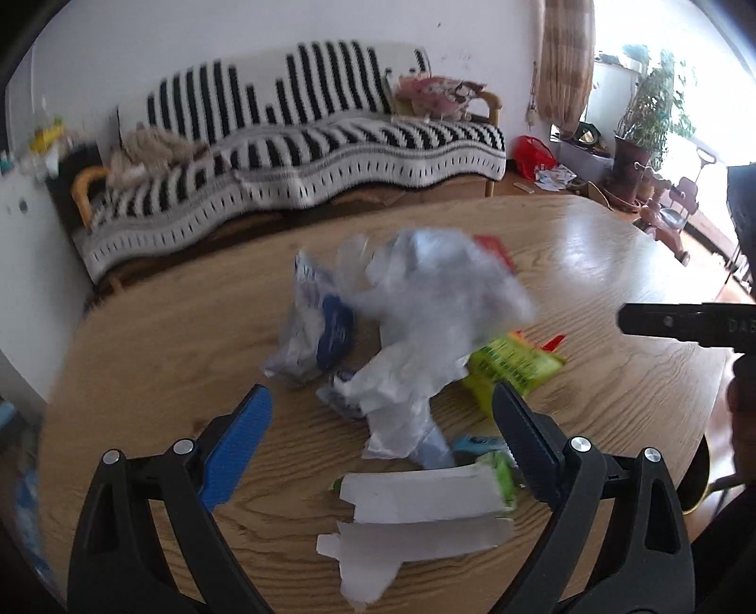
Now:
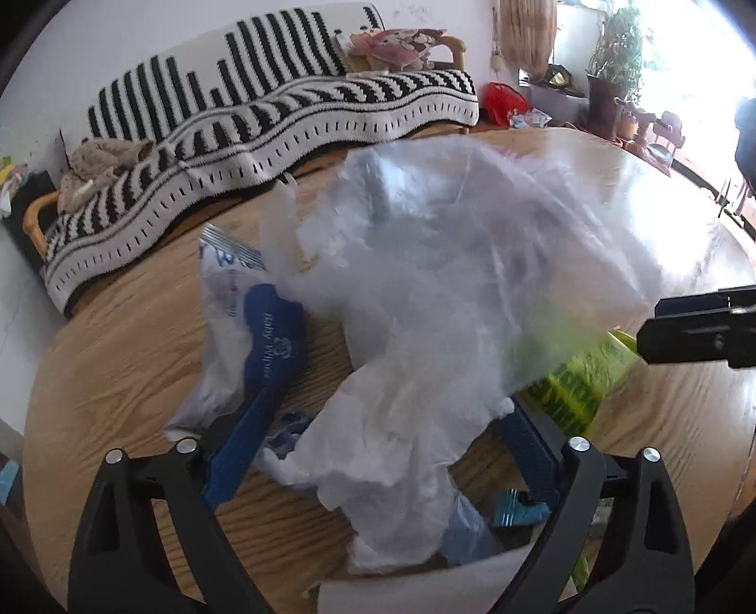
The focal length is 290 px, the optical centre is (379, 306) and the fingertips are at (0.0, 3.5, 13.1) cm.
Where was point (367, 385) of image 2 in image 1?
[394, 354]
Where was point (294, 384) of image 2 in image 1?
[341, 356]
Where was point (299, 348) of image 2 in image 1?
[348, 336]
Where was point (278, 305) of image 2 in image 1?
[340, 308]
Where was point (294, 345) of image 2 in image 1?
[346, 333]
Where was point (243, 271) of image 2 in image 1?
[320, 283]
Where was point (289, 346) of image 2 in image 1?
[344, 334]
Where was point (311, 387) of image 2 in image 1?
[351, 360]
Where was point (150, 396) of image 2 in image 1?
[221, 357]
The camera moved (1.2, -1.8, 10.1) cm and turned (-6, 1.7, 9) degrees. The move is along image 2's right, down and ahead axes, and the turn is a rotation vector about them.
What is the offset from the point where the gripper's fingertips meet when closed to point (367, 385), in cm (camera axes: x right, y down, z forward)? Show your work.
In image 1: (394, 354)
Lens distortion: small
With the camera's turn undone = (394, 354) rotated by (6, -1.7, -9) degrees = (390, 321)
Disparity in y = 321 - 385 = -64 px
Pixels from centre = 321 - 306 = 15 px
Depth = (focal length * move down - pixels from centre * move ahead) / disparity = (290 * (-1.8) - 15 * 10.1) / (-64) = (-522 - 151.5) / (-64) = -673.5 / (-64) = 10.5 cm
Right of the camera = (x - centre x) * depth / focal length = (367 - 379) * 10.5 / 290 = -0.4 cm
Down from the camera = (y - centre y) * depth / focal length = (385 - 306) * 10.5 / 290 = 2.9 cm
From the fingertips = (right, down, depth) - fingertips = (-0.4, 2.9, 10.5) - (0.0, 3.5, 13.1) = (-0.4, -0.6, -2.6) cm
Is that point where the fingertips would close? maybe
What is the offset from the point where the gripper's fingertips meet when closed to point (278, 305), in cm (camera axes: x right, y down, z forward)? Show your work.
In image 1: (340, 308)
Lens distortion: too large to triangulate
Estimated depth ~ 13.9 cm
Right of the camera ~ -5.1 cm
Down from the camera ~ 0.0 cm
From the fingertips = (right, down, depth) - fingertips = (-5.1, 0.0, 13.9) - (0.0, 3.5, 13.1) = (-5.1, -3.5, 0.8) cm
Is that point where the fingertips would close? no
